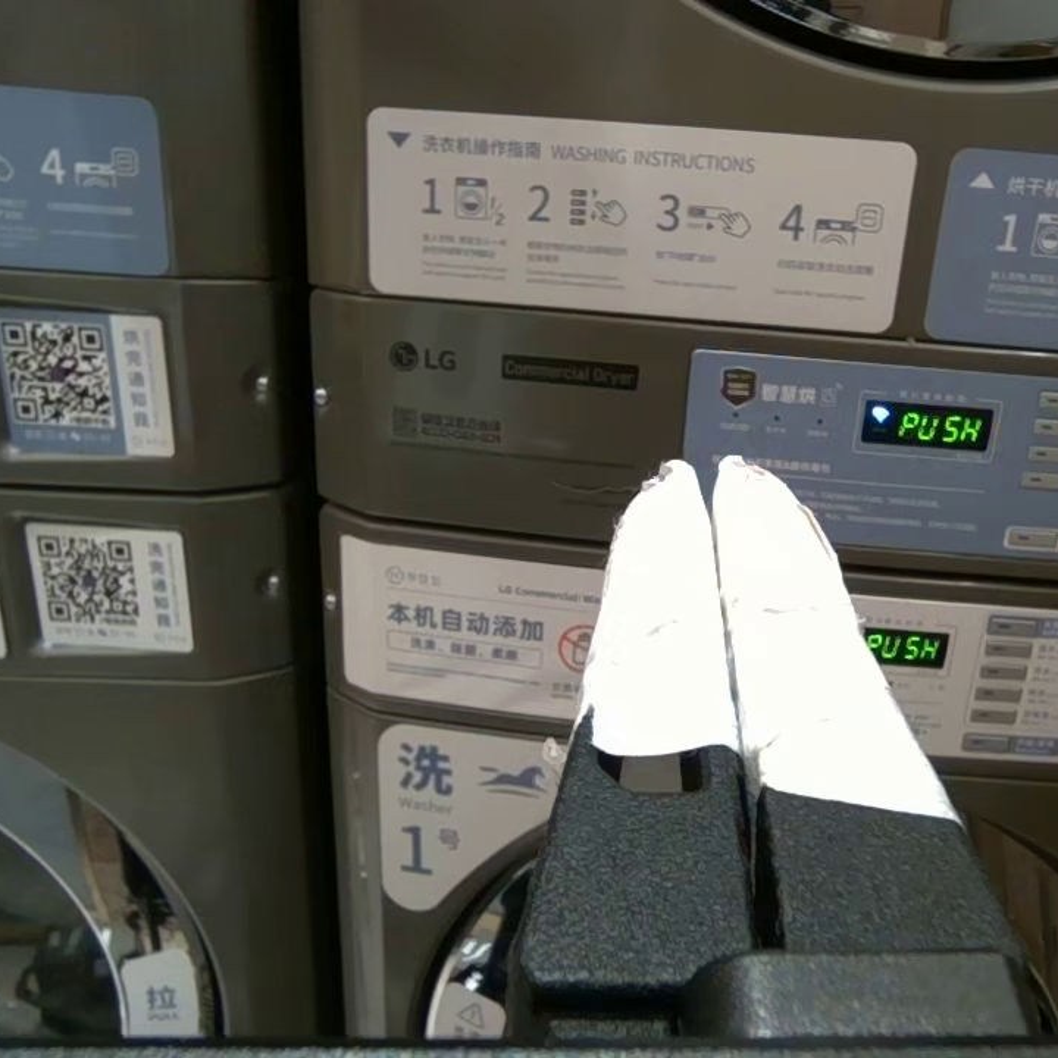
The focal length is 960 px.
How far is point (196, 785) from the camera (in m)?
0.676
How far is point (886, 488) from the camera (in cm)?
53.8
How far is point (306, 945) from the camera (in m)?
0.758
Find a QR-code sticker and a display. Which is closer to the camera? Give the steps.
QR-code sticker: at (106, 570), depth ~ 61.4 cm
Display: at (897, 423), depth ~ 52.6 cm
Depths: 52.6 < 61.4
Closer: display
